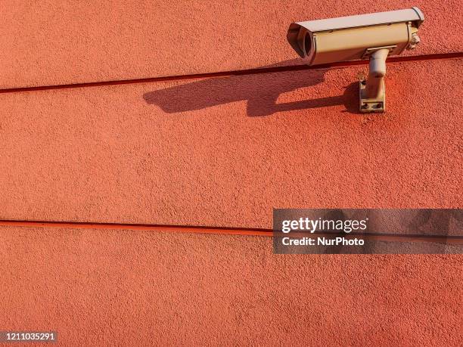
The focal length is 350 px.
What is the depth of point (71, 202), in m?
1.225
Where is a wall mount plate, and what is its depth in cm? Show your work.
Location: (371, 102)
Edges: (358, 82), (380, 112)
Apparent size = √((380 − 358)² + (112 − 82)²) = 37 px
Actual size ≈ 11.2 cm
Distance = focal length × actual size ÷ apparent size = 350 × 11.2 ÷ 37 = 105.9 cm
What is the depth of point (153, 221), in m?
1.168
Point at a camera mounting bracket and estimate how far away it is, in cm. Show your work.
Location: (374, 80)
Edges: (369, 112), (380, 47)
Apparent size = √((380 − 369)² + (112 − 47)²) = 66 px
Actual size ≈ 18.8 cm
Distance = focal length × actual size ÷ apparent size = 350 × 18.8 ÷ 66 = 99.7 cm
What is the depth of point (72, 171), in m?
1.231
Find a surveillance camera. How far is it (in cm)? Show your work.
Location: (359, 45)
Edges: (291, 45), (418, 42)
Apparent size = √((418 − 291)² + (45 − 42)²) = 127 px
Actual size ≈ 32.4 cm
Distance = focal length × actual size ÷ apparent size = 350 × 32.4 ÷ 127 = 89.3 cm
